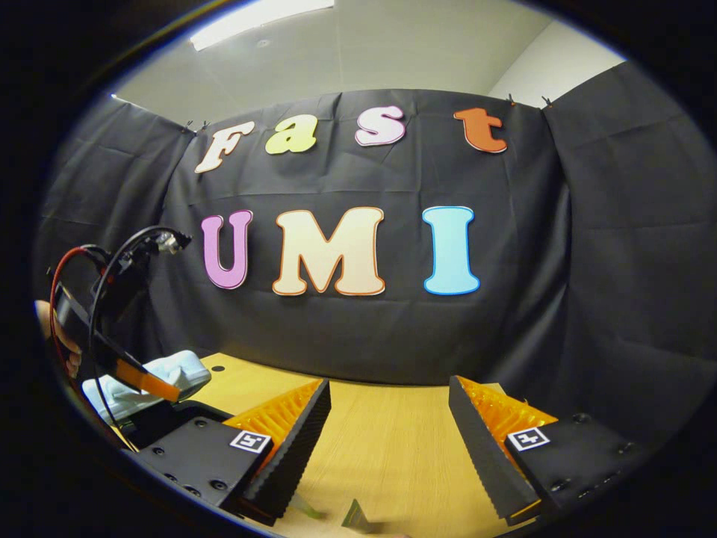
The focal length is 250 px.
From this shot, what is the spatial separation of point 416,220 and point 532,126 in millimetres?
756

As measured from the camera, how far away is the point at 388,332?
2.346 feet

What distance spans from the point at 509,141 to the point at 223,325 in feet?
4.503

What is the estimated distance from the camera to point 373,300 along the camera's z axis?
0.729 metres

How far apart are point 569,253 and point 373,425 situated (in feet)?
2.958

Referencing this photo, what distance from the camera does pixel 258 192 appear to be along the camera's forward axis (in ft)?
2.615

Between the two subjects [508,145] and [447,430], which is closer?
[447,430]

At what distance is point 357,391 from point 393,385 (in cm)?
12.4

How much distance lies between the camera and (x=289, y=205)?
773 mm

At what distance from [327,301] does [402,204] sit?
0.428m

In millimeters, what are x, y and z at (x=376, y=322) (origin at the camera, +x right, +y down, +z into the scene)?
(52, 189, 725)

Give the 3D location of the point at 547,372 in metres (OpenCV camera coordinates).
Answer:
(0.708, 0.455, 0.616)

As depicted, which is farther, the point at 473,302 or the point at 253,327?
the point at 253,327

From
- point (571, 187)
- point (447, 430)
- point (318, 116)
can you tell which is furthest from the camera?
point (318, 116)

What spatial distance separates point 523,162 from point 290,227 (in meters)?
0.891

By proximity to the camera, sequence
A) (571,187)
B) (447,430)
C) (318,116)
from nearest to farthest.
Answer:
(447,430), (571,187), (318,116)

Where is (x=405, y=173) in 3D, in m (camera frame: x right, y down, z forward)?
(0.151, -0.366, 0.735)

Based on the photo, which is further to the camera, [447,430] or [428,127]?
[428,127]

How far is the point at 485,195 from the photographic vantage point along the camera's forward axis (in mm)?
676

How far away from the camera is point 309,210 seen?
0.765 meters

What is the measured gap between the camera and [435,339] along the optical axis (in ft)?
2.248

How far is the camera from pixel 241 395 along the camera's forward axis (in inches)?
22.42

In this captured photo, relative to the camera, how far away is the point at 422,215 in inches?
28.29
